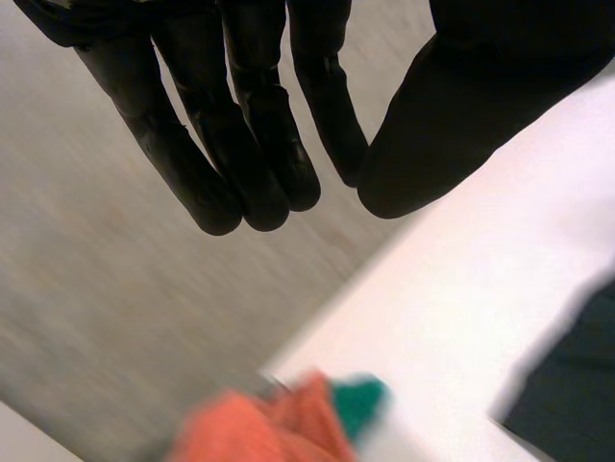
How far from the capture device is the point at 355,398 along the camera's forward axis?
0.558 metres

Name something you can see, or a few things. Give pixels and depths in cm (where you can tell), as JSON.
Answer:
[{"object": "towel", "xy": [260, 427]}, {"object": "garment", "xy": [577, 395]}, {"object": "green cloth", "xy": [357, 402], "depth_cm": 55.2}]

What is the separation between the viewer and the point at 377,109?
94.7cm

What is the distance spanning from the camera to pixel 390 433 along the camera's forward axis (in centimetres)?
51.0

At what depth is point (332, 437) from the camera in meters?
0.520
